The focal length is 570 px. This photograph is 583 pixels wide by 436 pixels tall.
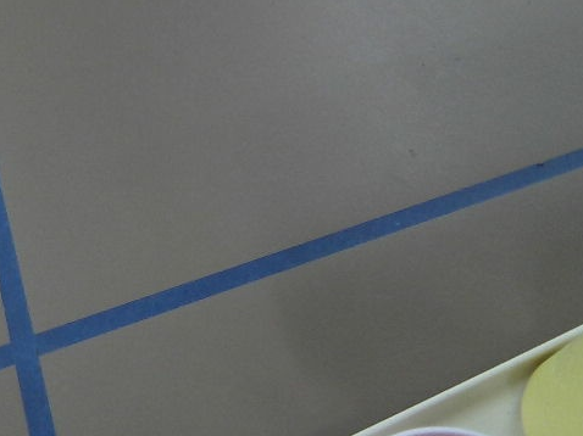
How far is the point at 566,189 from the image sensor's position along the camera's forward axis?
297 millimetres

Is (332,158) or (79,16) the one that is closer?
(332,158)

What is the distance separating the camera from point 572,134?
12.31 inches

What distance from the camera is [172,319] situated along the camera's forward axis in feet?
0.824

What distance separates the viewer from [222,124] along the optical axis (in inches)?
11.69

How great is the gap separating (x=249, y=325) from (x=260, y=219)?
0.053 metres

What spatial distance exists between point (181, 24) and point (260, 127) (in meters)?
0.082

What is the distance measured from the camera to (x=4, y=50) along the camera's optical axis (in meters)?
0.306

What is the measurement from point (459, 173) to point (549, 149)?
5.4 cm

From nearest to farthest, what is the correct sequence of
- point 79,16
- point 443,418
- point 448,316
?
point 443,418 → point 448,316 → point 79,16

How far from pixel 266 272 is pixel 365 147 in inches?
3.41

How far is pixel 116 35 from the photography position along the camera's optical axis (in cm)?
31.6

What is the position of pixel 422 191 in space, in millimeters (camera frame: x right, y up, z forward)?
(66, 13, 290)

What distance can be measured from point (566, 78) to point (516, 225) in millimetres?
104

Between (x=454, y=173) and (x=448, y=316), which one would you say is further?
(x=454, y=173)

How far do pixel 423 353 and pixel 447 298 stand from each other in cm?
2.9

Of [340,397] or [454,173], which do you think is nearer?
[340,397]

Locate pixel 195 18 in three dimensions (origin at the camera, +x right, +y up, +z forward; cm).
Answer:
(-5.5, 11.5, 32.6)

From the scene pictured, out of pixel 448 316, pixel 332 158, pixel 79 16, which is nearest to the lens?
pixel 448 316

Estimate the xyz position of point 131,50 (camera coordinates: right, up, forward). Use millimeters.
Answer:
(-89, 93, 312)

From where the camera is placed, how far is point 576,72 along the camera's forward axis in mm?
332

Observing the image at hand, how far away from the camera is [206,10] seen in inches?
12.97

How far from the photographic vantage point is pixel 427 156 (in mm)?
299
